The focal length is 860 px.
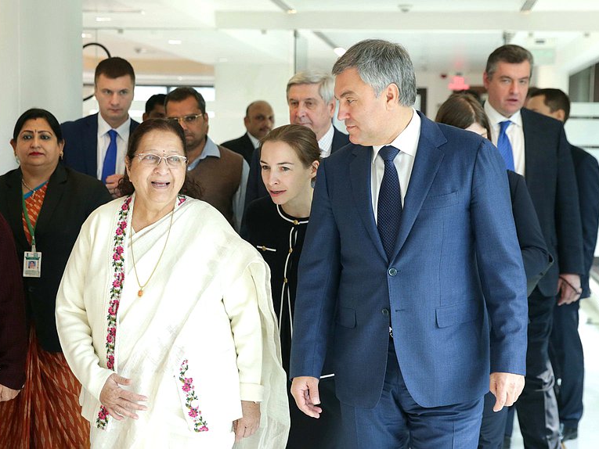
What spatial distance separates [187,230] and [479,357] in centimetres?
97

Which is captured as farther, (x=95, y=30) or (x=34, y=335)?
(x=95, y=30)

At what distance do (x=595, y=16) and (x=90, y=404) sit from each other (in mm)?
6699

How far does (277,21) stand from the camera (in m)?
8.04

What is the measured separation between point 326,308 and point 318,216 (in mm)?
282

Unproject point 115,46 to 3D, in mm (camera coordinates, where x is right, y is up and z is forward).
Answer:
(-1682, 1628, 7832)

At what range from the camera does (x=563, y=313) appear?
484cm

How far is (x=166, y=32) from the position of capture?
7.72 m

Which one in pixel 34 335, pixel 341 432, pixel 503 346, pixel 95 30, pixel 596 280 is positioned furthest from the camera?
pixel 596 280

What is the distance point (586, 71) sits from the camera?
8.47m

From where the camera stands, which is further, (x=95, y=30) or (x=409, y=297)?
(x=95, y=30)

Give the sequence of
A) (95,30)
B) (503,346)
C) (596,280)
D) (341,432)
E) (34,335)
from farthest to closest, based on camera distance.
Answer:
(596,280) > (95,30) > (34,335) > (341,432) > (503,346)

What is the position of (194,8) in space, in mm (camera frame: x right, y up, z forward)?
(-931, 1913, 7596)

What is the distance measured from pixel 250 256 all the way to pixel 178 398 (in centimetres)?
49

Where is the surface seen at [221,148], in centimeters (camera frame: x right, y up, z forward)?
(-41, 40, 454)

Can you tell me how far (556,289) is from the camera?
4.15 meters

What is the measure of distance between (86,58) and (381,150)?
543cm

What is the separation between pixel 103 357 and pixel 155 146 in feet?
2.22

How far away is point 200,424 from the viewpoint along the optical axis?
2.59 metres

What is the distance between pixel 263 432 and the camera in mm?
2907

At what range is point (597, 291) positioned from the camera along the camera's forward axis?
364 inches

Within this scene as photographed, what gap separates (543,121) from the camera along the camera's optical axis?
13.7 feet

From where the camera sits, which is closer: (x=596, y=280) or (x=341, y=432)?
(x=341, y=432)
